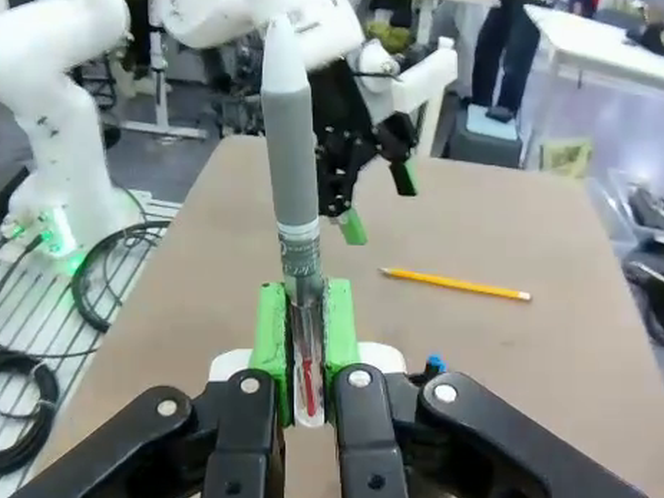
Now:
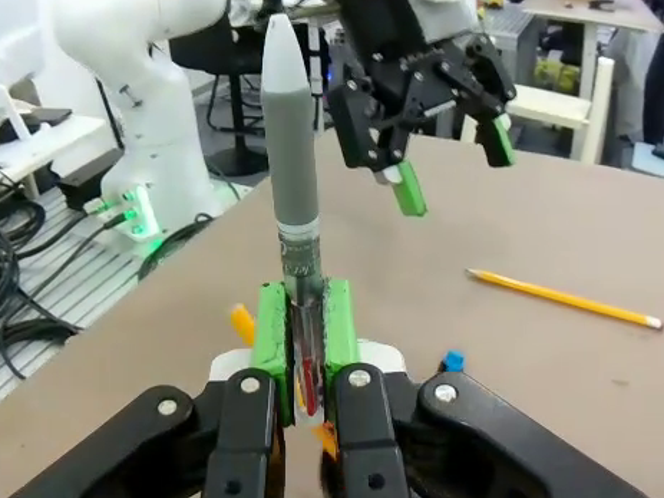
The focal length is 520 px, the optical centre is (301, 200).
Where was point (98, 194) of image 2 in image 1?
[4, 214]
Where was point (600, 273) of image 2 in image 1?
[477, 261]
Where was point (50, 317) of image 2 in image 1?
[2, 348]
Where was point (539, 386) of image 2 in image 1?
[454, 354]
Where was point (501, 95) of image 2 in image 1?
[408, 143]
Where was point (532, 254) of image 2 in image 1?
[424, 250]
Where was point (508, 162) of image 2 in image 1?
[415, 194]
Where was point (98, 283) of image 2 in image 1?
[33, 306]
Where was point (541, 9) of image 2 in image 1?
out of view
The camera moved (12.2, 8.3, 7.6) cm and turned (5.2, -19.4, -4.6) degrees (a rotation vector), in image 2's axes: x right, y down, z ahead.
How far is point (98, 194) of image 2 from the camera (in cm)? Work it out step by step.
Match in image 1: (4, 214)
Lens distortion: too large to triangulate
Estimated depth ≈ 84.1 cm
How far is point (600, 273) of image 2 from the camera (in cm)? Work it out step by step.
Match in image 1: (477, 261)
Lens distortion: too large to triangulate
Estimated depth ≈ 41.4 cm
